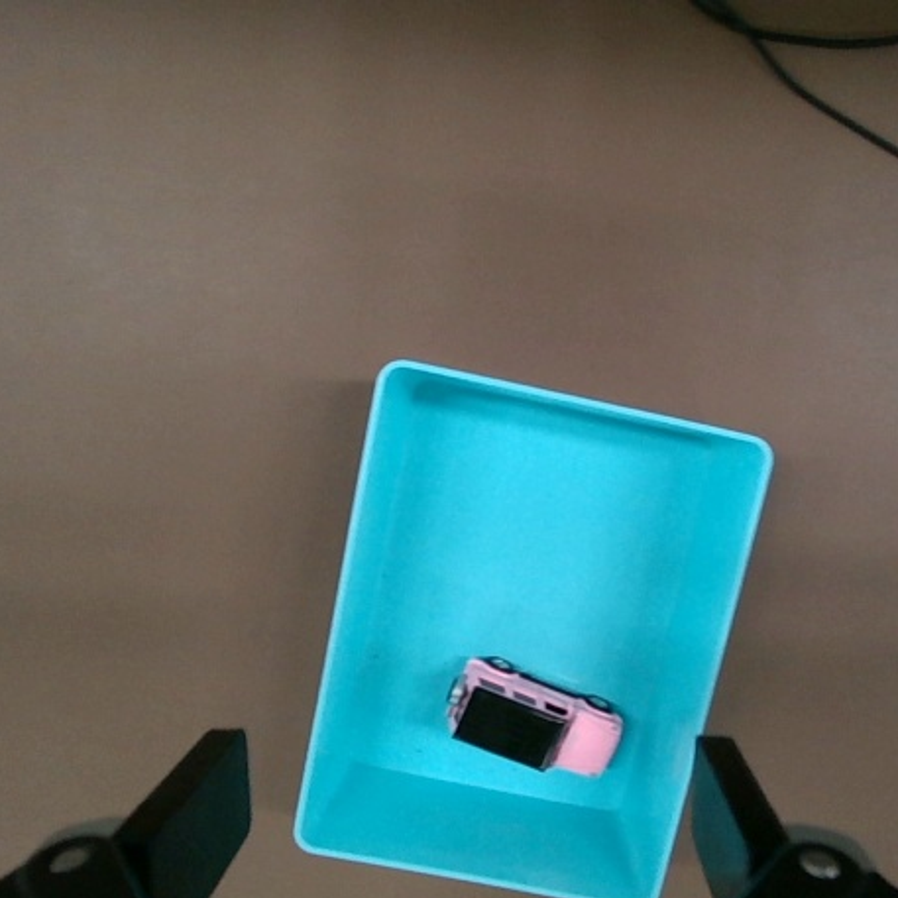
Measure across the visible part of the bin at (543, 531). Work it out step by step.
Actual span ~ 23.3 cm
Opposite edges: (336, 602), (715, 678)
Apparent span = sqrt((715 - 336)**2 + (678 - 602)**2) = 387 px
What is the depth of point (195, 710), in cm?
53.1
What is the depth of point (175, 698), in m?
0.53
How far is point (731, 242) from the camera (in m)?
0.50
